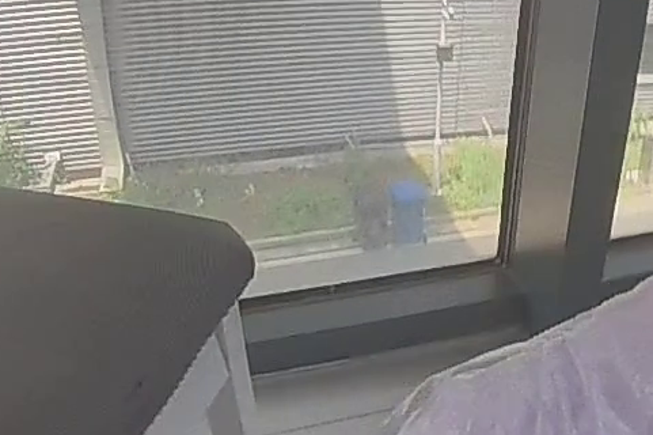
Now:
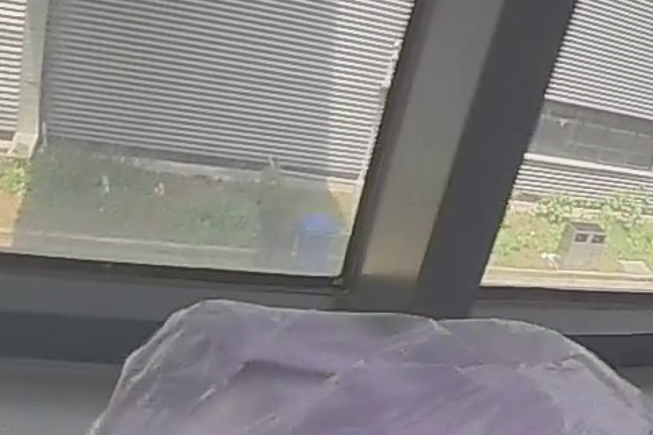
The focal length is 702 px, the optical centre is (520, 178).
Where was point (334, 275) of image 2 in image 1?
[489, 256]
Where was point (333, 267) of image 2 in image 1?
[478, 246]
